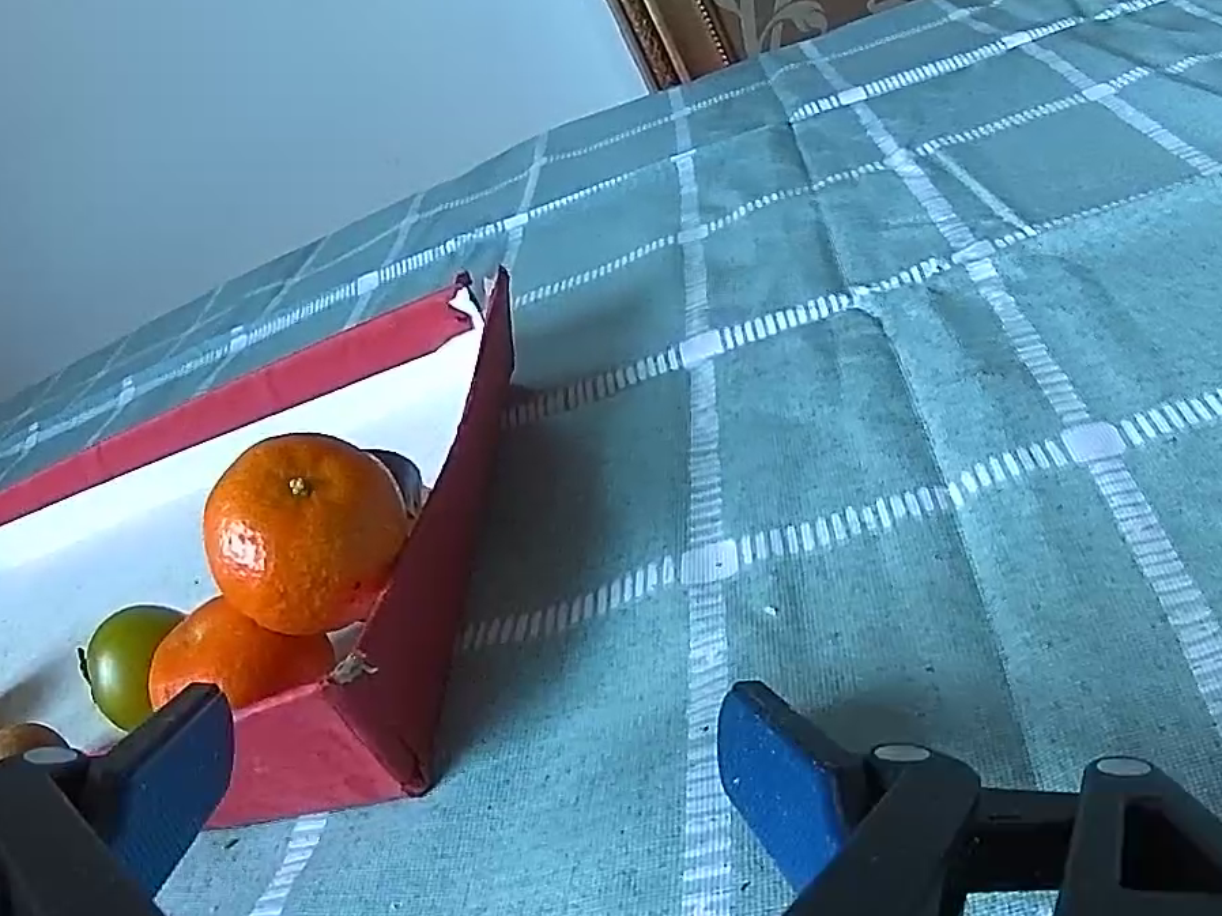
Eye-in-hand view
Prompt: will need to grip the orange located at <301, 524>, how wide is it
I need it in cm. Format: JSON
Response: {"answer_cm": 4}

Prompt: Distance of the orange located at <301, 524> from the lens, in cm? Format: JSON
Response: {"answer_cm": 21}

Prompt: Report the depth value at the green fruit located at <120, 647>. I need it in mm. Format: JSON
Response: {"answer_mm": 249}

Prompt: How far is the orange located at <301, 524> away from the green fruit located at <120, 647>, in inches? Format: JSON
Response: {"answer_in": 3}

